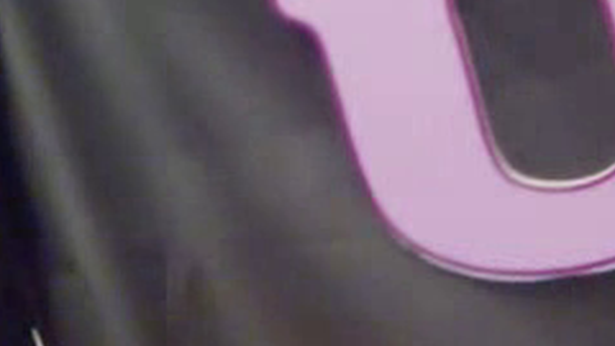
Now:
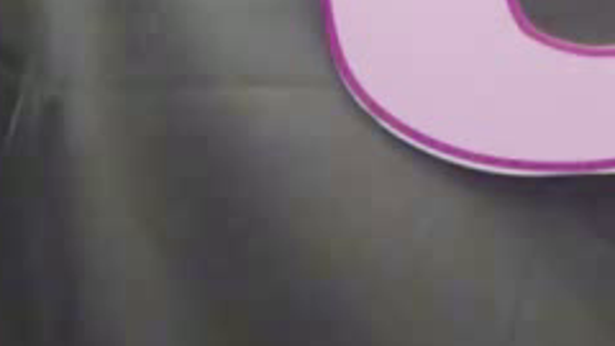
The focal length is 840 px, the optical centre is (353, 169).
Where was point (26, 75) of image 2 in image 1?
[172, 260]
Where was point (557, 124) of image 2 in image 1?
[547, 245]
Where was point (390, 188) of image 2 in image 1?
[438, 301]
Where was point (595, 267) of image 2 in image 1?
[595, 339]
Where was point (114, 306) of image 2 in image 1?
out of view
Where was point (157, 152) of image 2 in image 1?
[275, 295]
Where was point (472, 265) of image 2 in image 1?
out of view
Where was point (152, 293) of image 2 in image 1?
out of view
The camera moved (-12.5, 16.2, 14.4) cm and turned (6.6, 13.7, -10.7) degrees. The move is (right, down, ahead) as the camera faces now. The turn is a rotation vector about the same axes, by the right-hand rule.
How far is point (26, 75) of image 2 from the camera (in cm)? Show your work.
Same point in image 1: (172, 260)
Lens distortion: too large to triangulate
Depth ≈ 40.9 cm
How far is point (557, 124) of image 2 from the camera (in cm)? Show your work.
Same point in image 1: (547, 245)
Lens distortion: too large to triangulate
Depth ≈ 41.8 cm
